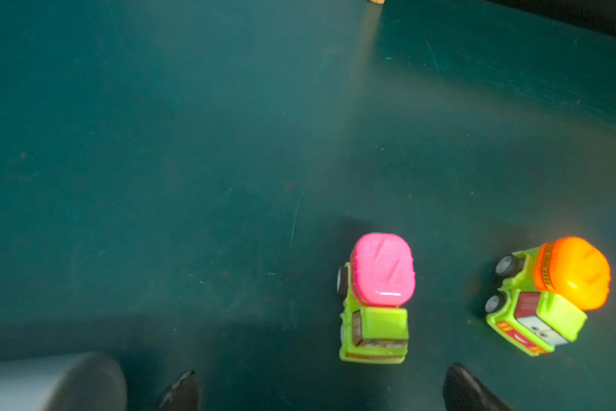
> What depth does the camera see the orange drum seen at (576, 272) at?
About 0.119 m.
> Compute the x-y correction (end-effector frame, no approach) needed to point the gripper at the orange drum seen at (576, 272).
Right by 0.117 m, up by 0.018 m.
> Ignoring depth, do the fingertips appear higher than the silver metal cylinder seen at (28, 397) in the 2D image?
Yes.
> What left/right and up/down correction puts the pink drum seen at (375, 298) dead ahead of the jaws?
Right by 0.024 m, up by 0.016 m.
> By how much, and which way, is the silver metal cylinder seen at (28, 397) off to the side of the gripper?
Left by 0.085 m.
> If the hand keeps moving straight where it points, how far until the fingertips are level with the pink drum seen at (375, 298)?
About 0.021 m.
